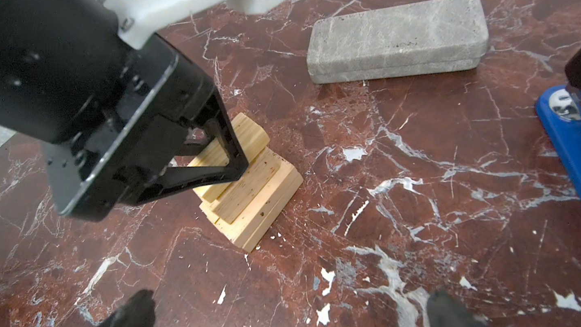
- What is the forward (approach-axis) distance from the jaw tips to the grey slab?
- 0.214 metres
- Quick one: in the hand's frame, is the grey slab up or down from the tool line, and how far?
- up: 0.057 metres
- Please report the left/right offset of the grey slab from the gripper.
- right: 0.108 metres
- In which direction and by how much should the end effector translate sideways to align with the tower?
- left: 0.024 metres
